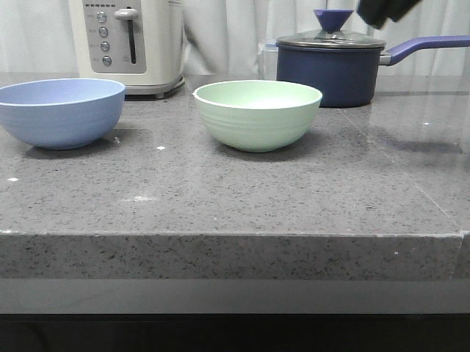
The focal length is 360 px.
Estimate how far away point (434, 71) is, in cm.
82.4
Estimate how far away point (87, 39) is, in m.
0.543
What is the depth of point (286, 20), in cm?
78.7
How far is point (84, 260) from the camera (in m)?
0.252
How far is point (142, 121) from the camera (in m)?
0.586
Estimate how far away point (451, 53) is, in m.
0.809
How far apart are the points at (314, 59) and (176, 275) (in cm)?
39.1
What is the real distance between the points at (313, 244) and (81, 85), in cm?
35.5
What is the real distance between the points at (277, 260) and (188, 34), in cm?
73.0
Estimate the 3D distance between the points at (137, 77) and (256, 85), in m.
0.218
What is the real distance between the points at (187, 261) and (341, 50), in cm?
39.4
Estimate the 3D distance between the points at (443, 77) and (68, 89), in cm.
79.5
